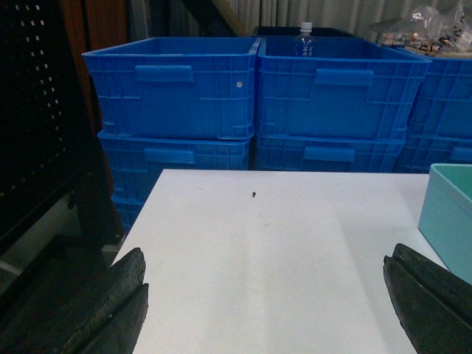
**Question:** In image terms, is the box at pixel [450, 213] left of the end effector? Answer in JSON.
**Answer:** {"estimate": false}

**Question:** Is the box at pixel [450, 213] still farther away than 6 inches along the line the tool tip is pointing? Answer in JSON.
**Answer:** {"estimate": true}

